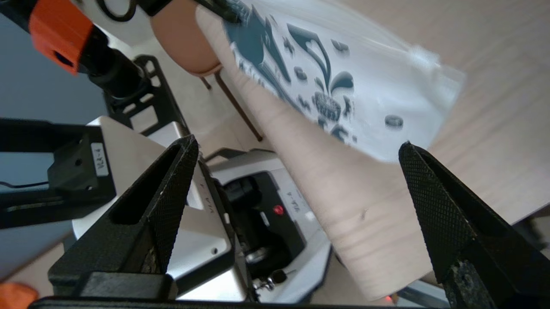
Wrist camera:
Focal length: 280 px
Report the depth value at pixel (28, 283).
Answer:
I'd estimate 146.4 cm.
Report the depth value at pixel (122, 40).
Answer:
I'd estimate 184.2 cm.
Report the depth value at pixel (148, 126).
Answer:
I'd estimate 59.7 cm.
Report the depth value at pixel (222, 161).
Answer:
I'd estimate 100.2 cm.
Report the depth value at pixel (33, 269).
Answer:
I'd estimate 148.6 cm.
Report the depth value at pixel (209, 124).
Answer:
I'd estimate 142.0 cm.
